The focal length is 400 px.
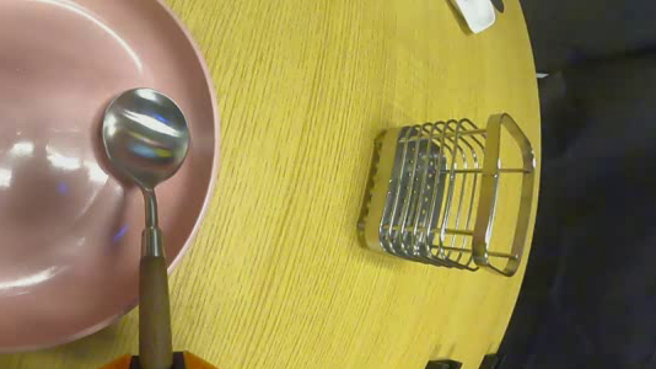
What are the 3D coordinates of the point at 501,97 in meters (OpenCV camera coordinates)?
(0.258, -0.134, 0.523)

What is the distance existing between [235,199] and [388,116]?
0.540 ft

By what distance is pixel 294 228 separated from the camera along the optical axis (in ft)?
0.850

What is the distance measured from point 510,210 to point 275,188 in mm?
390

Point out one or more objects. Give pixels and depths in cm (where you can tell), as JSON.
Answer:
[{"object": "wire cutlery holder", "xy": [449, 193]}, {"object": "round wooden tabletop", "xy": [277, 39], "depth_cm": 26.0}, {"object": "spoon", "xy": [146, 144], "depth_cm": 17.1}]

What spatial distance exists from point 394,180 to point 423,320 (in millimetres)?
179

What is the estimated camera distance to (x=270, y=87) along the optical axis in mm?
252

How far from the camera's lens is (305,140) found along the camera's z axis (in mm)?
268

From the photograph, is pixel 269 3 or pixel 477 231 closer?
pixel 477 231

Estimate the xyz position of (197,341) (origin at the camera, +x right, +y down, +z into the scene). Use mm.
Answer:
(-71, 107, 212)

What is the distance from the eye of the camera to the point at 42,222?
0.482ft

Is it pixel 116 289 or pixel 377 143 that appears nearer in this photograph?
pixel 116 289

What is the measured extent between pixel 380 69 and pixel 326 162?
11.7cm

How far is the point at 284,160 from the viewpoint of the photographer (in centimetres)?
25.5

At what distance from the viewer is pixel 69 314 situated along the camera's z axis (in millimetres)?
143

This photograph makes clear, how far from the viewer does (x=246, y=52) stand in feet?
0.794

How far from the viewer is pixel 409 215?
0.927 ft

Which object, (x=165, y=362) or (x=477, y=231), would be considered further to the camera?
(x=477, y=231)
